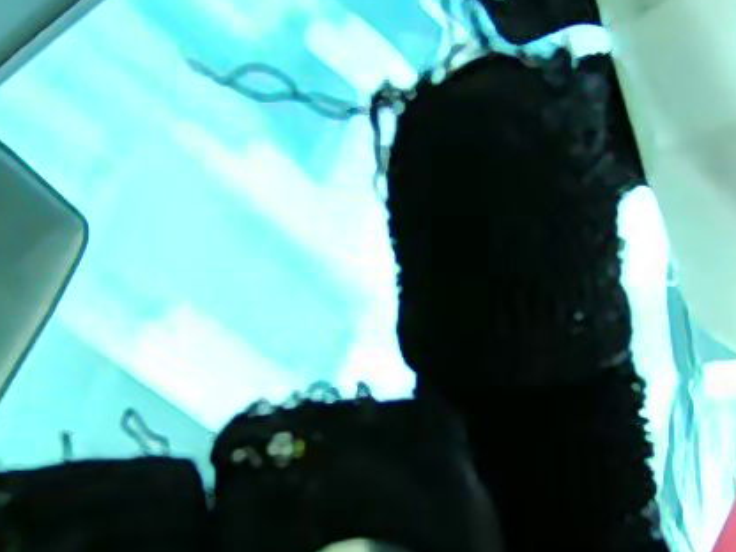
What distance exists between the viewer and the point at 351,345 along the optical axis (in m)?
0.630

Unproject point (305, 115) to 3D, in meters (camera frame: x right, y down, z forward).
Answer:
(-0.042, -0.109, 0.669)

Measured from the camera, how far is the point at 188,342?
559 mm

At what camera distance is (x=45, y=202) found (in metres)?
0.525

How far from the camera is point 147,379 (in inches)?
21.16

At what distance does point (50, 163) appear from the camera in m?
0.538

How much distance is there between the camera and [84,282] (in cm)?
53.0

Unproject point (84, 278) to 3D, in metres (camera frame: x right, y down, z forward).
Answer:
(-0.153, 0.002, 0.531)

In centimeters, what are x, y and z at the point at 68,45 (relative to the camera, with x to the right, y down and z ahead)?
(-17.2, -13.3, 56.8)

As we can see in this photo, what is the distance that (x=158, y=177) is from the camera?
0.579 metres

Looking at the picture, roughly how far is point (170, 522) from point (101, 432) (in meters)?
0.454

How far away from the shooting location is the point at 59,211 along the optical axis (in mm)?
530

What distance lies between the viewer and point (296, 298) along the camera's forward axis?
61.4 cm

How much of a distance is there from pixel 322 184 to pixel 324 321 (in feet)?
0.320

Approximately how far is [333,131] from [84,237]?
0.210 m
